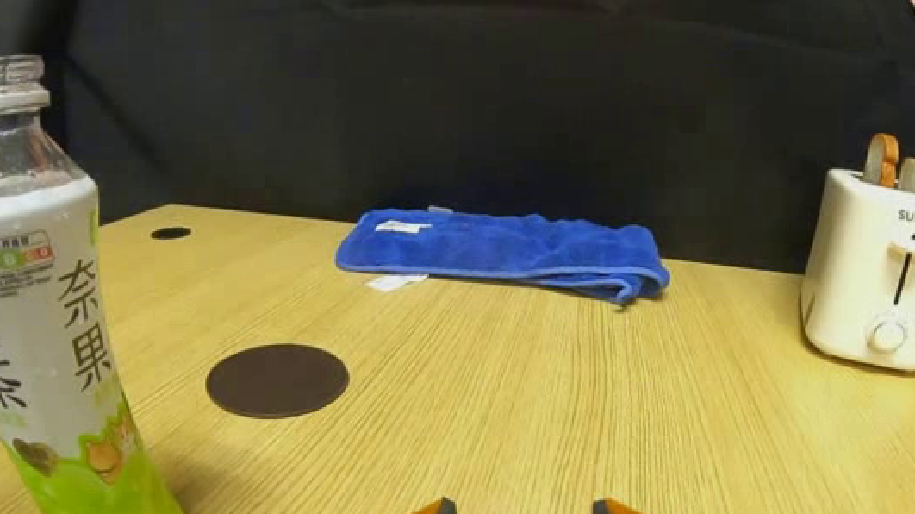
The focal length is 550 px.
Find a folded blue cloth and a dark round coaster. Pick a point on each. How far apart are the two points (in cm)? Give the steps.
Folded blue cloth: at (502, 250), depth ≈ 55.1 cm
Dark round coaster: at (274, 380), depth ≈ 30.7 cm
Offset across the image ≈ 16.4 cm
Depth offset = 55.1 − 30.7 = 24.4 cm
Total distance = √(offset across the image² + depth offset²) = √(16.4² + 24.4²) = 29.4 cm
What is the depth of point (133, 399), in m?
0.260
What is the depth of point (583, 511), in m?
0.218
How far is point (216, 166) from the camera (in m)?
0.708
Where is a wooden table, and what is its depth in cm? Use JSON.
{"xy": [790, 447], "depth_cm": 26.7}
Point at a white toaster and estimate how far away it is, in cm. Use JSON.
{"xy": [891, 266], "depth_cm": 34.1}
